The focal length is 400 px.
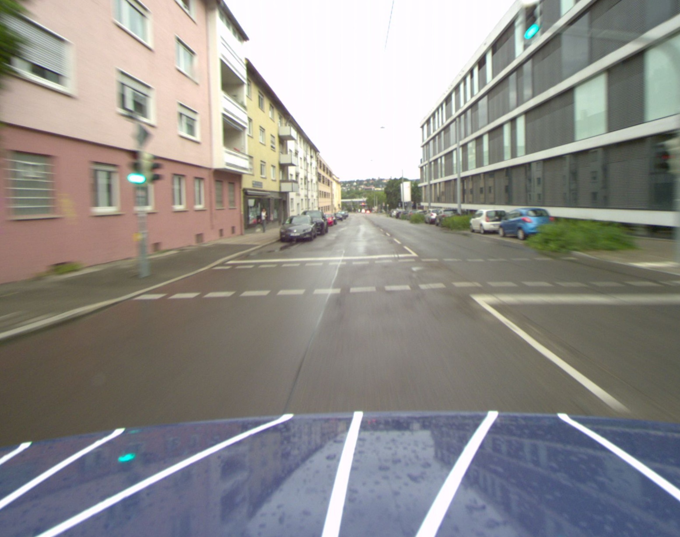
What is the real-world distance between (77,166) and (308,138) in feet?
160

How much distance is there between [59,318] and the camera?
22.7 ft

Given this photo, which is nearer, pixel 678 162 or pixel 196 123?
pixel 678 162

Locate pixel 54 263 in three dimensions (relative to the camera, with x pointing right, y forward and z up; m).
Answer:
(-6.95, 10.21, 0.17)

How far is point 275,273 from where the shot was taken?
1156 cm

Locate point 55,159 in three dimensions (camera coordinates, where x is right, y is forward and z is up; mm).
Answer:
(-7033, 9990, 2733)

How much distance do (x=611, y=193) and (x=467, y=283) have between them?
14321 mm

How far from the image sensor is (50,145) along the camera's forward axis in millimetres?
9789

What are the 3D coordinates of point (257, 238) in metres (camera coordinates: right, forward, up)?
(-4.69, 23.32, 1.80)

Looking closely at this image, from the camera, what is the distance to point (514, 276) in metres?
9.57

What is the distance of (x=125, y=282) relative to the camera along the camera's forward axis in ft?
33.2

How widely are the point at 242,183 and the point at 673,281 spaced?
72.8 feet

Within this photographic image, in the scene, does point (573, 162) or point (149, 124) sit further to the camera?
point (573, 162)

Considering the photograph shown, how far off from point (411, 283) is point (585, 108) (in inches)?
683

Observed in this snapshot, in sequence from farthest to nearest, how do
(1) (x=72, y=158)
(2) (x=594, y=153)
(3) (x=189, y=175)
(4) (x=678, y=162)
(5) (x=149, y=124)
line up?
(2) (x=594, y=153) → (3) (x=189, y=175) → (5) (x=149, y=124) → (1) (x=72, y=158) → (4) (x=678, y=162)

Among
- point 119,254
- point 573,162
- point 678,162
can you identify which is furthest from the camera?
point 573,162

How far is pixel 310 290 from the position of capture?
875cm

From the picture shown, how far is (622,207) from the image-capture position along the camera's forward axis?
1736 centimetres

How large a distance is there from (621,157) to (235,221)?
808 inches

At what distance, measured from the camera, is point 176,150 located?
16.0 metres

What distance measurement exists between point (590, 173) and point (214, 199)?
19.5 m

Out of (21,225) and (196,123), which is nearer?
(21,225)

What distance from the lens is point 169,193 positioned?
15.8 m
